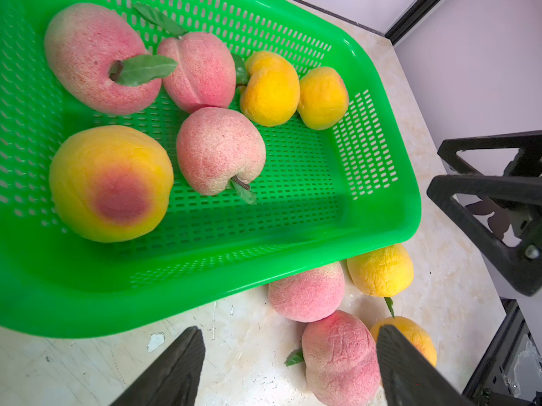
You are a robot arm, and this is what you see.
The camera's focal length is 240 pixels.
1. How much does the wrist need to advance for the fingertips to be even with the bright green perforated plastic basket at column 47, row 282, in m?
approx. 0.021 m
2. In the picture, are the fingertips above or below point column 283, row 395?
above
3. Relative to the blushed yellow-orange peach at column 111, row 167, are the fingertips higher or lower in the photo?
lower
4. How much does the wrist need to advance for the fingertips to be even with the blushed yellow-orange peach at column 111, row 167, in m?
approx. 0.074 m
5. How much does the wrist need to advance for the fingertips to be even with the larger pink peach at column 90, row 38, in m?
approx. 0.133 m
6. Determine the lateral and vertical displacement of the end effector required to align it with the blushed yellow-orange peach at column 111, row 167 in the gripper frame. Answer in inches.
left 4.1 in, up 1.7 in
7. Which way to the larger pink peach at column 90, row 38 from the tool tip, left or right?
left
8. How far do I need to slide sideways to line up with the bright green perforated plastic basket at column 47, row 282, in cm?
left 11.0 cm
